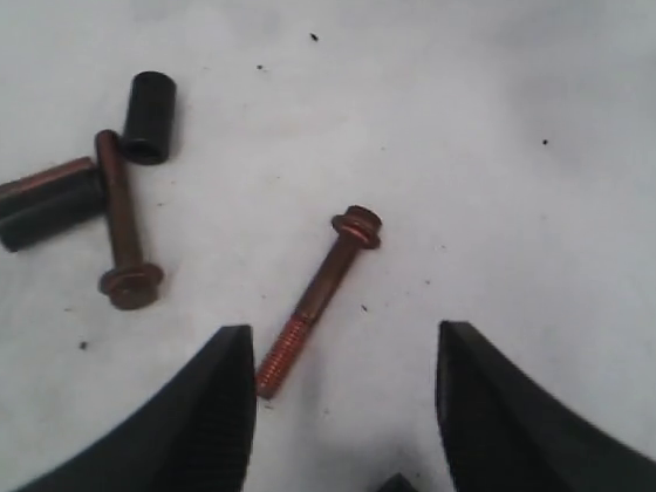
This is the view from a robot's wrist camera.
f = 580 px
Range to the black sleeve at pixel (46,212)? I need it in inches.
I'd estimate 8.3 in.
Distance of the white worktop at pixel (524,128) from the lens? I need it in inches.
About 10.3 in.
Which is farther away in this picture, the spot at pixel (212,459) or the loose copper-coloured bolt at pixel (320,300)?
Probably the loose copper-coloured bolt at pixel (320,300).
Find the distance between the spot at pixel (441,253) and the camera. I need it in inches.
The depth is 9.0 in.
